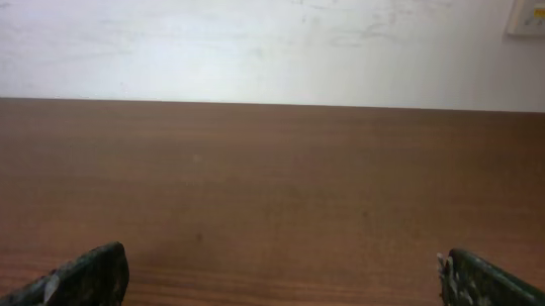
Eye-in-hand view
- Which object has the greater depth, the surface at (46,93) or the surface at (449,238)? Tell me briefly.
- The surface at (46,93), by depth.
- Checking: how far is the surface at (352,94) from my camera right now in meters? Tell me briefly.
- Maybe 0.603 meters.
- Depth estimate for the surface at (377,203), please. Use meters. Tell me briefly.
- Around 0.376 meters.
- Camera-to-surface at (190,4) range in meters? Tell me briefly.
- I'd estimate 0.551 meters.
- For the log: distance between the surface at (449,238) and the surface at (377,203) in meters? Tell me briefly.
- approx 0.082 meters
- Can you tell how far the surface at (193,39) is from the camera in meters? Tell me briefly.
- Maybe 0.581 meters.
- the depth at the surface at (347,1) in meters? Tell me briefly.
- Estimated at 0.521 meters.
